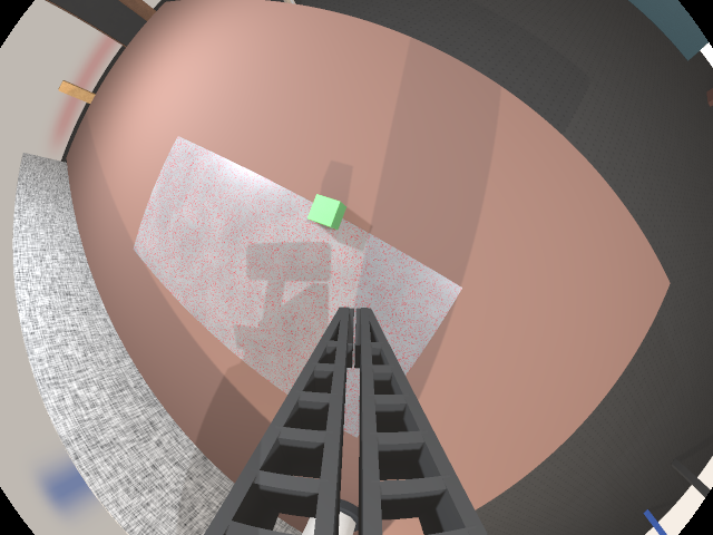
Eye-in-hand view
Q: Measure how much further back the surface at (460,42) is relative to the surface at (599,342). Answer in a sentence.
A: The surface at (460,42) sits deeper in the scene than the surface at (599,342), by 58.3cm.
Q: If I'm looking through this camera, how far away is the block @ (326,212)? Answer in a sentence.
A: From where the picture was taken, the block @ (326,212) is about 25.5cm away.
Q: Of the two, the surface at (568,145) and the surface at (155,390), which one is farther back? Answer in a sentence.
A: For the surface at (568,145) versus the surface at (155,390), the deeper object is the surface at (155,390).
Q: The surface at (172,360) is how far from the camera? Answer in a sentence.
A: Relative to the camera, the surface at (172,360) sits at a depth of 34.3cm.
